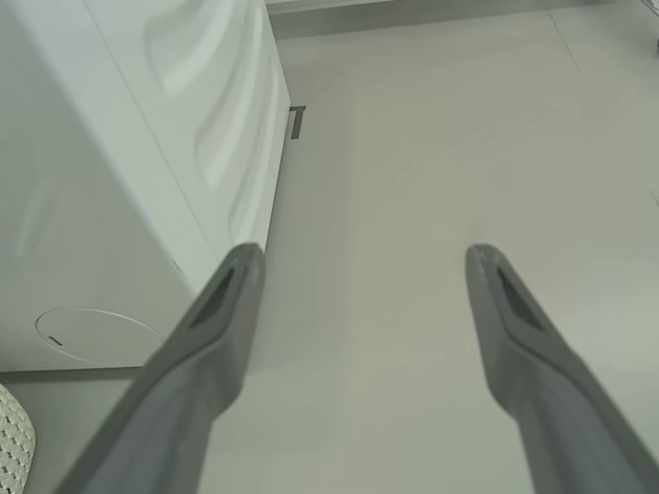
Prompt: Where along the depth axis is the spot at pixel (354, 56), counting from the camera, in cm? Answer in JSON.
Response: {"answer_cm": 87.0}

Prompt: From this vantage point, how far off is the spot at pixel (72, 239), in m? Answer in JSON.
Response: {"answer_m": 0.346}

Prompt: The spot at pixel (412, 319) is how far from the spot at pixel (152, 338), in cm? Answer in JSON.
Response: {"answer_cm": 24.7}

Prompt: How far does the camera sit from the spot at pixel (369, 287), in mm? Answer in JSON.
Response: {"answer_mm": 548}

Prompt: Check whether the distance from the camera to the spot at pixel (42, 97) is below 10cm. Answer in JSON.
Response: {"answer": false}

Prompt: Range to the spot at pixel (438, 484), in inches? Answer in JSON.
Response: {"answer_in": 16.1}

